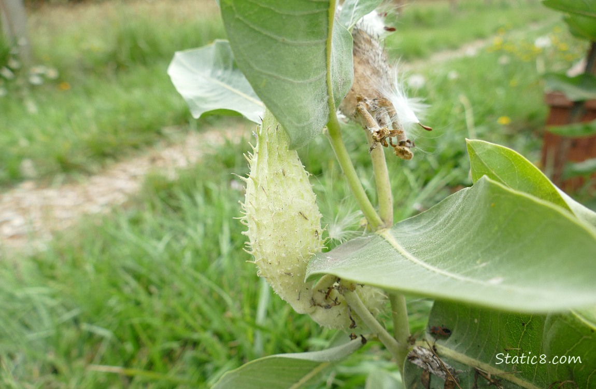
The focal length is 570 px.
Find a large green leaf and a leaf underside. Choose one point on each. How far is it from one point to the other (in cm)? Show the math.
Large green leaf: pixel (510, 170), depth ≈ 22.5 cm
Leaf underside: pixel (214, 83), depth ≈ 32.3 cm
Offset across the image ≈ 14.1 cm
Depth offset = 32.3 − 22.5 = 9.8 cm
Total distance = √(offset across the image² + depth offset²) = √(14.1² + 9.8²) = 17.2 cm
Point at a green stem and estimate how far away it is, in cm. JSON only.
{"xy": [352, 175], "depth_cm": 24.4}
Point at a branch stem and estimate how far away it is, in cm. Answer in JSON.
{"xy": [381, 183], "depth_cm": 25.7}
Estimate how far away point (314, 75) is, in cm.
20.4
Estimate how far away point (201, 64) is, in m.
0.339
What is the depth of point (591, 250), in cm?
15.3
